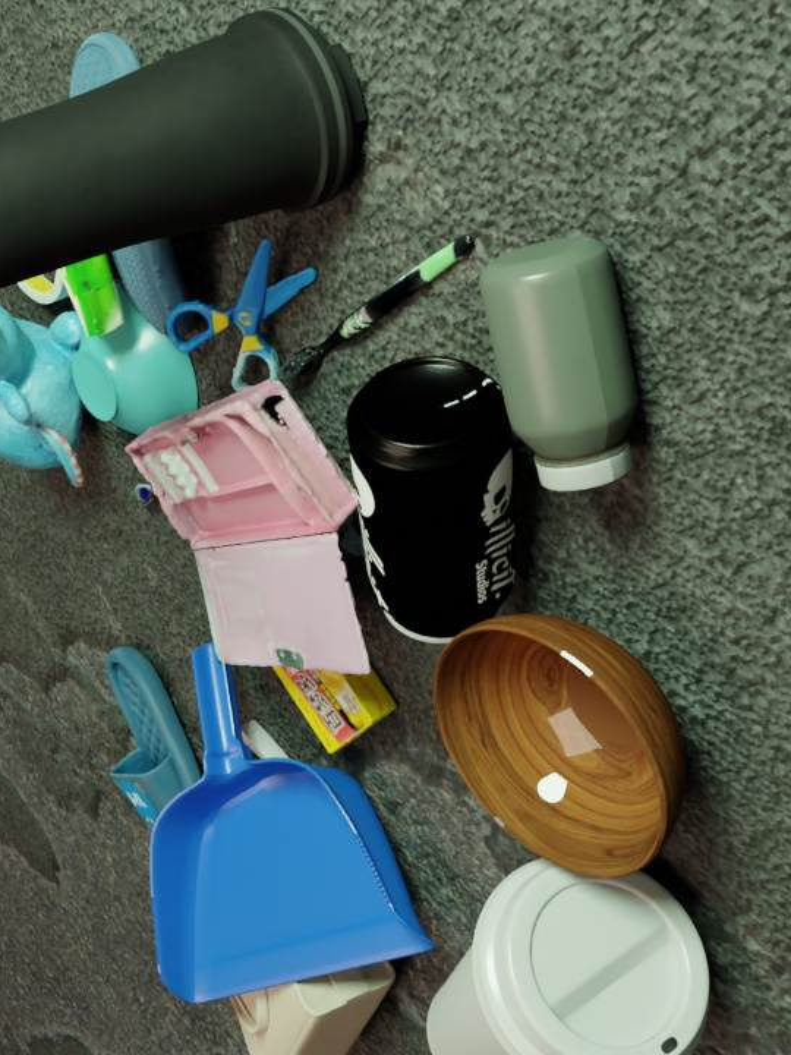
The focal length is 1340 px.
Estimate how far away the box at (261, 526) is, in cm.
84.5
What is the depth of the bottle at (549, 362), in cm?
62.1
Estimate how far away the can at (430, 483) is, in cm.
70.0
